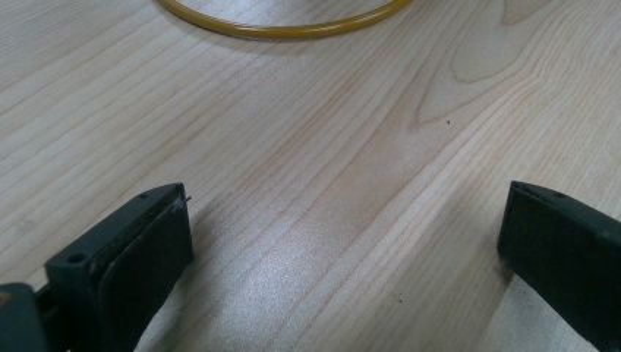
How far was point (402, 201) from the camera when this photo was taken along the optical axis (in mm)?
100

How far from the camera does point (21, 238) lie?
0.095 m

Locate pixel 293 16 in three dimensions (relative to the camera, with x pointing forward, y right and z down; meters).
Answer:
(0.138, -0.007, -0.069)

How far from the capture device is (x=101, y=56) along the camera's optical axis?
0.421ft

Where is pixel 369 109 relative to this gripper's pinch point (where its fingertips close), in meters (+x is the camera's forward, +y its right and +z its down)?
(0.003, 0.011, -0.031)

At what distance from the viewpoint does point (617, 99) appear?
0.383 ft

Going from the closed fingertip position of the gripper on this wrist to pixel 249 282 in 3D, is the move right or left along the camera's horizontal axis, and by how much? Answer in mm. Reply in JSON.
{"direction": "left", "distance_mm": 27}

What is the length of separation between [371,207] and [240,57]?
7.9 centimetres

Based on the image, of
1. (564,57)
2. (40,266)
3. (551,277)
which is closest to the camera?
(551,277)

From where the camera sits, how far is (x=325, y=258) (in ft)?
0.302

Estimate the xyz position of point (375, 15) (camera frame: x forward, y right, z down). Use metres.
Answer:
(0.134, 0.028, -0.068)

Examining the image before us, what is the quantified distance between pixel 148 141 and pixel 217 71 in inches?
1.50

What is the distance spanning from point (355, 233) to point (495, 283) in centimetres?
4.1

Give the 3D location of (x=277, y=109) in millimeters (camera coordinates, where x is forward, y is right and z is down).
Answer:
(116, -11, -24)

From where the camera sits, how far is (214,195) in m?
0.101

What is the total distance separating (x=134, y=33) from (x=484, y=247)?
15.6 centimetres

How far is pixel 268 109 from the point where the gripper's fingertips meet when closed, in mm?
40

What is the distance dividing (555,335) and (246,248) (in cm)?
8.7

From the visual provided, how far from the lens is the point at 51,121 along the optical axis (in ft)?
0.375

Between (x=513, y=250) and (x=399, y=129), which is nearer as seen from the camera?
(x=513, y=250)

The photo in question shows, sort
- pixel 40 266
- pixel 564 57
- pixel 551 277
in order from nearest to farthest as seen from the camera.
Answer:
pixel 551 277, pixel 40 266, pixel 564 57

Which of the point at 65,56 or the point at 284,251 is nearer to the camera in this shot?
the point at 284,251

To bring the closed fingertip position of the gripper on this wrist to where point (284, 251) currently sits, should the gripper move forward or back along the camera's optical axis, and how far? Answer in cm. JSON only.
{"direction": "back", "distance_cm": 1.9}

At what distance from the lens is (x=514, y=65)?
0.125 metres

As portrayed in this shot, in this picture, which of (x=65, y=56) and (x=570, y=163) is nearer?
(x=570, y=163)

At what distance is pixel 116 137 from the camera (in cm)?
11.1

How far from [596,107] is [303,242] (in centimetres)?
11.7
